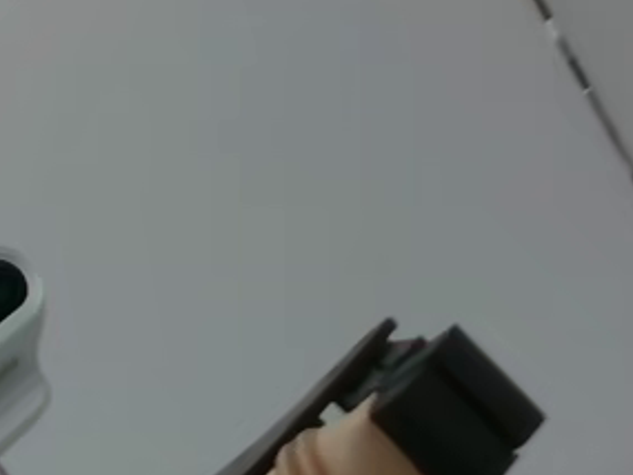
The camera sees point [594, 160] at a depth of 32.2 inches.
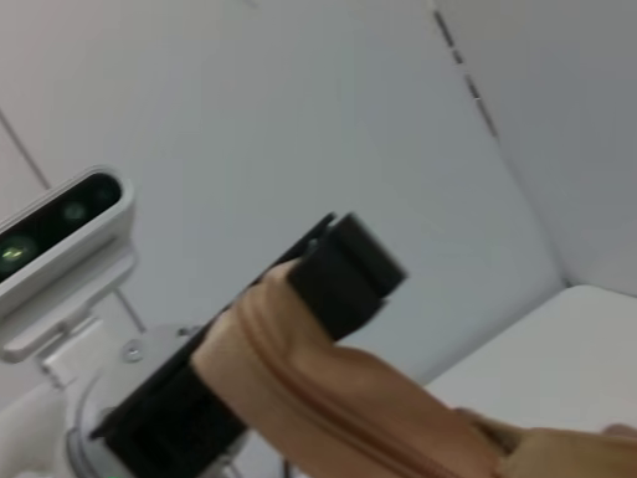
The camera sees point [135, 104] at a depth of 27.2 inches.
